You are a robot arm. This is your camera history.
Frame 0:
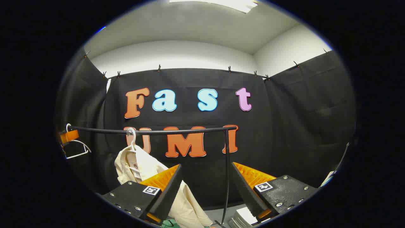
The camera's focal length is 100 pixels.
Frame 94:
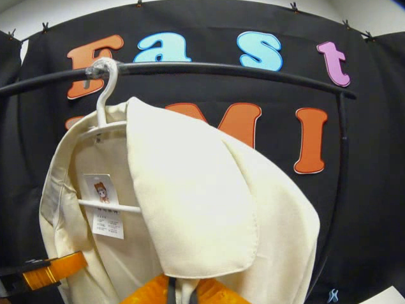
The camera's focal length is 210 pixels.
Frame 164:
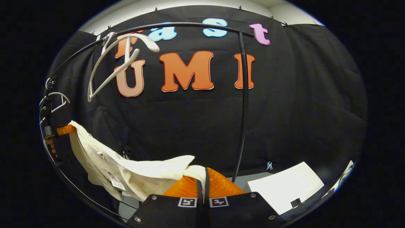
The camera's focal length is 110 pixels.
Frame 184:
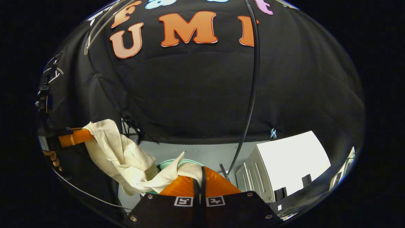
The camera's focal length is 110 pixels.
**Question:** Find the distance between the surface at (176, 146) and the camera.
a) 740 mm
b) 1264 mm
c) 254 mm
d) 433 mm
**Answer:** b

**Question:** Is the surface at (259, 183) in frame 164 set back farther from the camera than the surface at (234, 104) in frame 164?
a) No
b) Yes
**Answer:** a

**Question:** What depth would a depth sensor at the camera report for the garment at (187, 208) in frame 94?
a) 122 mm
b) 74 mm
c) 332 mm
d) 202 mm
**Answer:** a

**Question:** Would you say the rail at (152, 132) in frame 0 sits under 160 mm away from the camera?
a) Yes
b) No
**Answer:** b

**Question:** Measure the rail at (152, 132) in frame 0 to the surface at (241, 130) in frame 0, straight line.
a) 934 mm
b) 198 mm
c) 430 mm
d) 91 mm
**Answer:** a

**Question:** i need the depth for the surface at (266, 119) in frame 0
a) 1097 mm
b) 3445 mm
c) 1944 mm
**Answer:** a

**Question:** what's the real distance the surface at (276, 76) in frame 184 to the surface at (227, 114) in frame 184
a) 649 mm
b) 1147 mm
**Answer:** a

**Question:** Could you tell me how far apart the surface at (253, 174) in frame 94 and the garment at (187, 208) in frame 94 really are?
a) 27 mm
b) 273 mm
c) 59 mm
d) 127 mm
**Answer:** c

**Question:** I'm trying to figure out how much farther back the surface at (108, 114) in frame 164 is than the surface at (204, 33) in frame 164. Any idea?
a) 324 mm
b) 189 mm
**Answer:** b

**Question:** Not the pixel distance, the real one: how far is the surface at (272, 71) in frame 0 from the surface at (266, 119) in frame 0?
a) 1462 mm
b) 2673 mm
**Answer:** a

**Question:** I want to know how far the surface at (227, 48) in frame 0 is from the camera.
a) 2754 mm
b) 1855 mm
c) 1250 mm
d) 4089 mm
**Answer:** b

